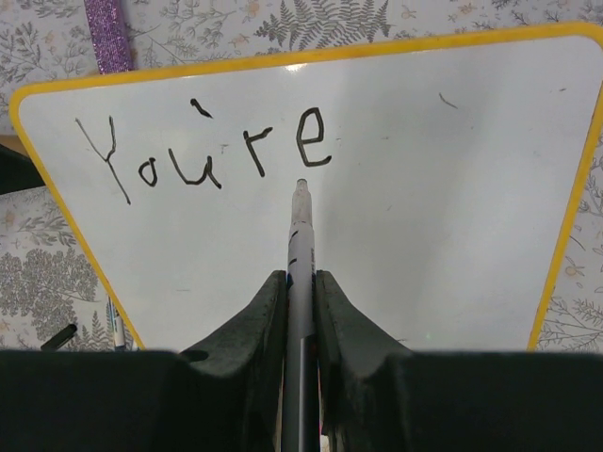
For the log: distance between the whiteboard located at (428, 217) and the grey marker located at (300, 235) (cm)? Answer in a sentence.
In the real scene, the whiteboard located at (428, 217) and the grey marker located at (300, 235) are separated by 13.6 cm, point to point.
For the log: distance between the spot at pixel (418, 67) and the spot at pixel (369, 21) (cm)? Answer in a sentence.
In the real scene, the spot at pixel (418, 67) and the spot at pixel (369, 21) are separated by 29.5 cm, point to point.
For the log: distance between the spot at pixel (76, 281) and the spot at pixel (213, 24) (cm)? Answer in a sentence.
In the real scene, the spot at pixel (76, 281) and the spot at pixel (213, 24) are separated by 34.6 cm, point to point.
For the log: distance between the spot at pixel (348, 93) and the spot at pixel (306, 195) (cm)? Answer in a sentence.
In the real scene, the spot at pixel (348, 93) and the spot at pixel (306, 195) are separated by 7.7 cm, point to point.
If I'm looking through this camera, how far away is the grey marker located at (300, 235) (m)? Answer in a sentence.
The grey marker located at (300, 235) has a depth from the camera of 0.154 m.
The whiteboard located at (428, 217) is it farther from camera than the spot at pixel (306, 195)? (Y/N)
Y
